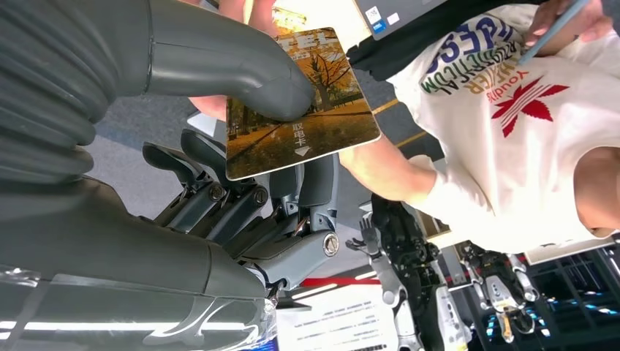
What's the camera's distance to the point at x=517, y=303?
[A] 356 cm
[B] 508 cm
[C] 723 cm
[D] 250 cm
Answer:
A
Could you estimate how far the point at x=509, y=301 is from the camera?
[A] 179 cm
[B] 358 cm
Answer:
B
Distance of the point at x=340, y=17 relative to the point at x=517, y=303?
[A] 422 cm
[B] 290 cm
Answer:
A
Could you work out the distance between the point at x=335, y=21 and the point at x=365, y=25?
[A] 22 cm
[B] 11 cm
[C] 5 cm
Answer:
C
In three-dimensional space, how far apart are the point at x=285, y=15 and the point at x=509, y=301?
[A] 424 cm
[B] 257 cm
[C] 155 cm
Answer:
A
How far does the camera sit from the point at x=340, y=17?
[A] 76 cm
[B] 46 cm
[C] 28 cm
Answer:
B
I want to know how far the point at x=335, y=21 is from the camera.
[A] 46 cm
[B] 210 cm
[C] 448 cm
[D] 99 cm
Answer:
A
